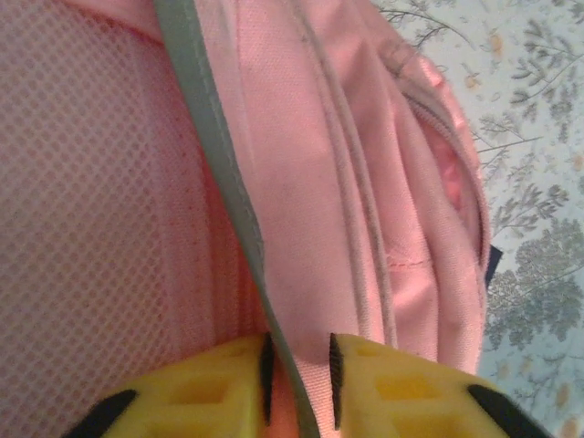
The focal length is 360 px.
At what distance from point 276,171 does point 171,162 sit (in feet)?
0.095

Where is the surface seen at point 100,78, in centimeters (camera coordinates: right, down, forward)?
(-4.2, -3.0, 7.5)

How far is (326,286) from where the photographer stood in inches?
4.04

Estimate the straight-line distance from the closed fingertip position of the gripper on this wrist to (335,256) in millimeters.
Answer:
28

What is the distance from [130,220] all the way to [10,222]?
2.0 centimetres

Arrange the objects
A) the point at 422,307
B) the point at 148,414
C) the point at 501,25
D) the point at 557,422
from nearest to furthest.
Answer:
the point at 148,414 → the point at 422,307 → the point at 501,25 → the point at 557,422

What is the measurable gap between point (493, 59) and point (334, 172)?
223 millimetres

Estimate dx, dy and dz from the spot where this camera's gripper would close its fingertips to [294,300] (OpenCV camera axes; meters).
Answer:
(-0.002, -0.012, 0.003)

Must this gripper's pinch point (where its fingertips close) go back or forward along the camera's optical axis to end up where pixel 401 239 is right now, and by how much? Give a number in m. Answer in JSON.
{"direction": "forward", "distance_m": 0.038}

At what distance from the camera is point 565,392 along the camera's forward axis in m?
0.312

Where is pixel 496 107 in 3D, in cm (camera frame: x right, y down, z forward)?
(14.9, -8.3, 26.1)

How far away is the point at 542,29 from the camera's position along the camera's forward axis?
285 millimetres

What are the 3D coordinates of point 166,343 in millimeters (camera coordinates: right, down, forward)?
(-28, 27, 78)

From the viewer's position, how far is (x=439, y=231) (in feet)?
0.451

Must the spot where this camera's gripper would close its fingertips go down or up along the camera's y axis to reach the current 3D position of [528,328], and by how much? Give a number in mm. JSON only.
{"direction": "down", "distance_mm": 53}

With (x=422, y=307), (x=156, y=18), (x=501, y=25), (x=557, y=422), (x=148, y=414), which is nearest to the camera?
(x=148, y=414)

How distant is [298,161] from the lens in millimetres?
104

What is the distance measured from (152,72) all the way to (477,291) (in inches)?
5.43

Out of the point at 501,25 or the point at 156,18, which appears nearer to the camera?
the point at 156,18

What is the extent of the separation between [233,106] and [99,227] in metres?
0.043

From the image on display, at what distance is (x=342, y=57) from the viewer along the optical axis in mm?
132

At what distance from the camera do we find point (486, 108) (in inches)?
10.04

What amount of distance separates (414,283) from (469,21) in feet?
0.691

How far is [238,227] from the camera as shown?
0.086 m

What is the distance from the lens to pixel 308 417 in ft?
0.266

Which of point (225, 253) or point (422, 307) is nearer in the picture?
point (225, 253)

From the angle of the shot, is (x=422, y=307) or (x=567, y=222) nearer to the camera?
(x=422, y=307)
